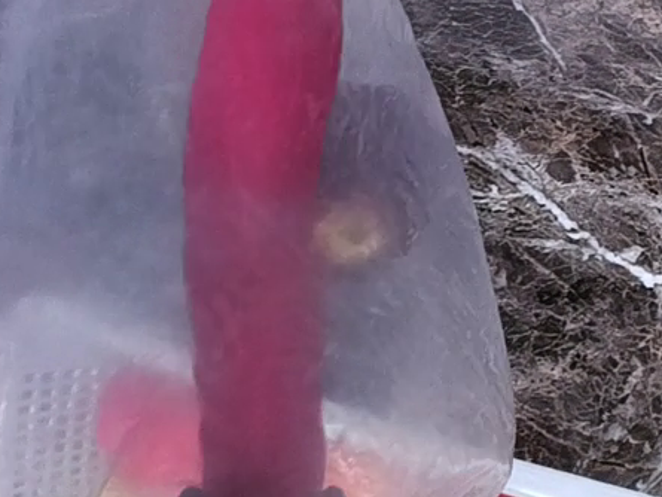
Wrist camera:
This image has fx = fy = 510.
[INFO] point (622, 253) depth estimate: 243 millimeters
[INFO] point (496, 64) camera depth: 262 millimeters
[INFO] Distance (point (634, 279), point (576, 152)): 73 millimeters
[INFO] point-to-point distance point (511, 289)–point (630, 472): 130 millimeters
